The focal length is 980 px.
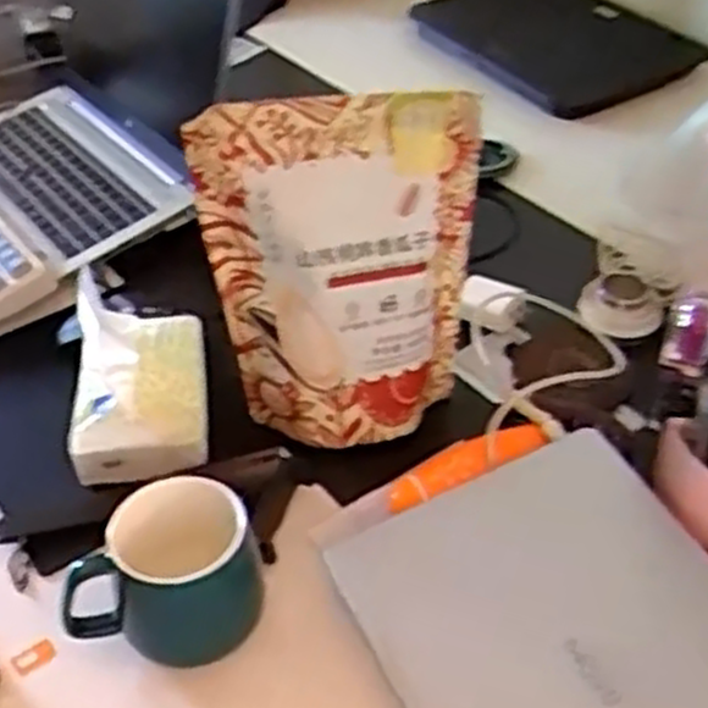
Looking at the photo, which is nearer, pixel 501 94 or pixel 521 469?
pixel 521 469

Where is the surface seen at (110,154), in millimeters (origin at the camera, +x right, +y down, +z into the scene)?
(-269, -221, 1081)

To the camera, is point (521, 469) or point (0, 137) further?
point (0, 137)

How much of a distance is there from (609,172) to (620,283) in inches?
8.21

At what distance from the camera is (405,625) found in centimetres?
63.6

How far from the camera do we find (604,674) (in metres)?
0.60

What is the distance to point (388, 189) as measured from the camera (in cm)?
67.9

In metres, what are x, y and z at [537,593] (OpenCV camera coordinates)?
(0.117, 0.153, 0.633)

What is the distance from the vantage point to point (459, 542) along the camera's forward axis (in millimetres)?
662

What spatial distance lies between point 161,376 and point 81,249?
0.27 meters

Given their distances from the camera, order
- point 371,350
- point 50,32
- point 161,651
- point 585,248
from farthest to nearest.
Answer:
1. point 50,32
2. point 585,248
3. point 371,350
4. point 161,651

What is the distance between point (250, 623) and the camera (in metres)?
0.64

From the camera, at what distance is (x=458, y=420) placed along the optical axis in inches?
32.41

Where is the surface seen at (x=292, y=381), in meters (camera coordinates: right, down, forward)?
(-0.046, 0.020, 0.741)

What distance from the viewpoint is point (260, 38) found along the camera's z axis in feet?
4.44

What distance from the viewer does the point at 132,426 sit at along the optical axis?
28.69 inches

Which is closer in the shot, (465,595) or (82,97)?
(465,595)

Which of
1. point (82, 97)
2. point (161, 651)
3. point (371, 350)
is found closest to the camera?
point (161, 651)

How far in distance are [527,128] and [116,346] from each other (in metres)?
0.60

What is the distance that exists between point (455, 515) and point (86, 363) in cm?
31.4

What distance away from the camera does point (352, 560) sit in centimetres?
66.5

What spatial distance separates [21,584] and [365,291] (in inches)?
12.29

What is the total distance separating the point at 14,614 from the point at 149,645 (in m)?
0.10
